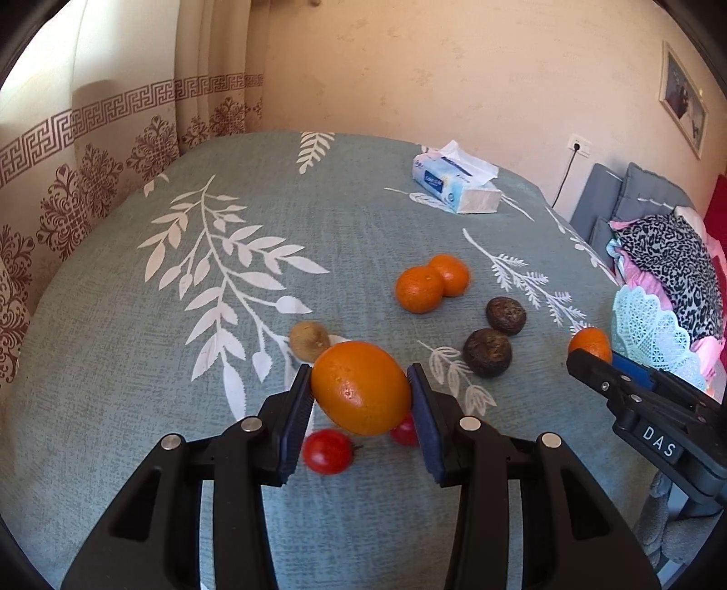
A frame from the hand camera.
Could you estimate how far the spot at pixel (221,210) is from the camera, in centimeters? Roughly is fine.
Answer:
I'd say 29 centimeters.
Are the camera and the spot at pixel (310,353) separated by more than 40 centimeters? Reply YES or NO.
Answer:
NO
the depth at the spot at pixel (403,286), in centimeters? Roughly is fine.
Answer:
That's 22 centimeters.
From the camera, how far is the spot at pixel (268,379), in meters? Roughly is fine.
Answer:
Somewhere near 0.17 meters.
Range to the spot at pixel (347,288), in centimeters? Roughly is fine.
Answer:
Somewhere near 24 centimeters.
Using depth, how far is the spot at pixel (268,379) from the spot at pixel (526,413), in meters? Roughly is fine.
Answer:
Around 0.19 meters, point to point.
